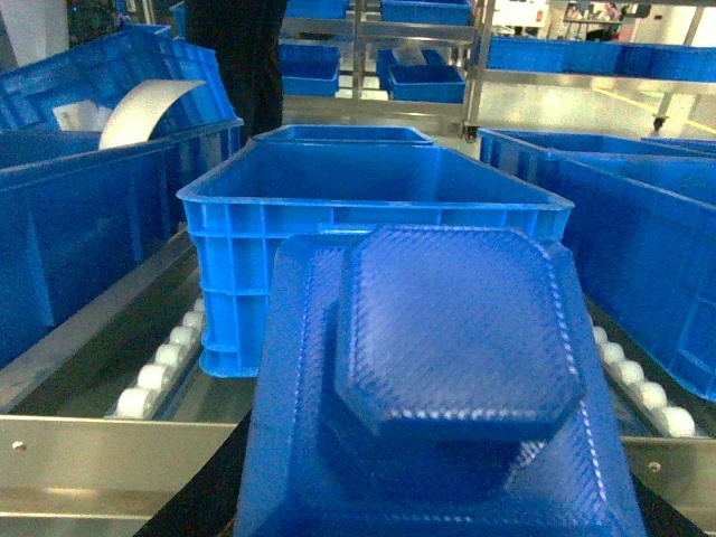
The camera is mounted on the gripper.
How far back from the lens is the surface at [620, 140] (metres)? Return JSON.
Answer:
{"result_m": 1.057}
How far does the camera sit from the surface at [643, 242] (metres)? Return JSON.
Answer:
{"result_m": 0.479}
From the camera's point of view, which is nearer: the surface at [384, 368] or the surface at [41, 149]? Return JSON.
Answer:
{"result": "surface at [384, 368]"}
Estimate the distance between the camera and the surface at [1, 417]. (in metres) Return JSON.
Answer:
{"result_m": 0.315}
